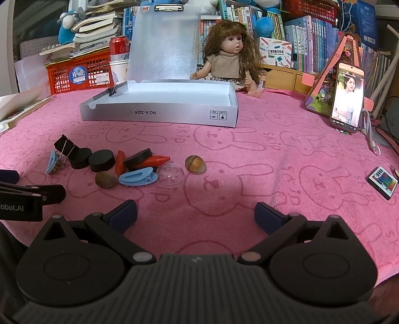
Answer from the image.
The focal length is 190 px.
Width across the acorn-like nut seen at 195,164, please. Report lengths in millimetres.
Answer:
approx. 24 mm
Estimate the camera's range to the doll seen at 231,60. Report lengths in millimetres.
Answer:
approx. 491 mm
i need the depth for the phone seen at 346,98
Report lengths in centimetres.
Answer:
approx. 31.6 cm
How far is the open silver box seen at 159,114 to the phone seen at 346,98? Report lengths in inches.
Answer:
approx. 16.6 in
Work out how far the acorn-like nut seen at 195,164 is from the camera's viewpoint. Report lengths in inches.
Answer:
approx. 7.7 in
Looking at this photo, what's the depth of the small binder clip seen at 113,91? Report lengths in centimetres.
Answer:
approx. 42.5 cm
